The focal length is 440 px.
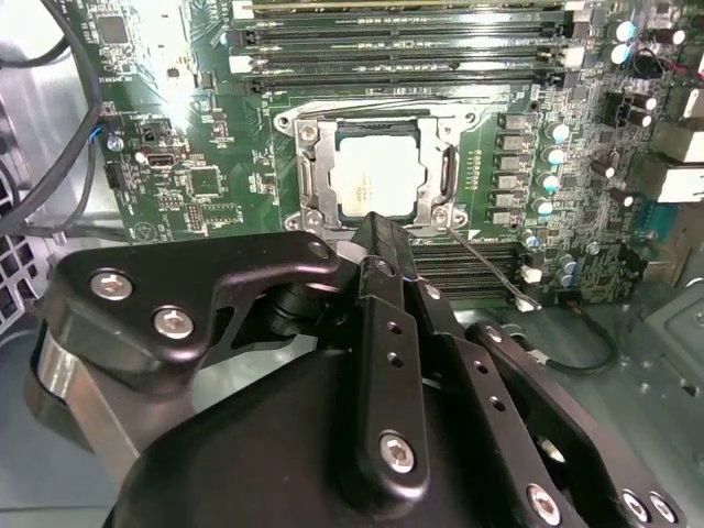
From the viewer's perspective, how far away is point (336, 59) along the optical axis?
0.21m

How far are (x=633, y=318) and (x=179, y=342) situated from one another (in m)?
0.25

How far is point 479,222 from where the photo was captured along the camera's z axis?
0.822ft

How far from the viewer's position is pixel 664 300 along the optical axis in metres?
0.23

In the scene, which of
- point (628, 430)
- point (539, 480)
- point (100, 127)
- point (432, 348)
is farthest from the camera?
point (100, 127)

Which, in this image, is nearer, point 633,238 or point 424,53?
point 424,53

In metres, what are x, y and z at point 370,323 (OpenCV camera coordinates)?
(0.004, 0.013, 0.090)

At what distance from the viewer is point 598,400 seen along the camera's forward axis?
0.21m

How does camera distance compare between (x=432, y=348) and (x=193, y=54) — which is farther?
(x=193, y=54)

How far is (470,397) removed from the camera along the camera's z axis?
85 mm

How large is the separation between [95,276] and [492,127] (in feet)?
0.67

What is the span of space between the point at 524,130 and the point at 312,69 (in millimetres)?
112

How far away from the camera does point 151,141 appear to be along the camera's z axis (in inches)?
8.73

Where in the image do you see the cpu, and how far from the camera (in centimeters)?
[378,165], 22.5 centimeters

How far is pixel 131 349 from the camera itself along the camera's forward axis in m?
0.06

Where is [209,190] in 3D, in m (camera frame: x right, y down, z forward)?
(-0.077, -0.039, 0.239)

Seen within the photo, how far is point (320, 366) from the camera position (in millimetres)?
83

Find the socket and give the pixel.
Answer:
[311, 165]

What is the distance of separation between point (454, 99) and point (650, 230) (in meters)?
0.14
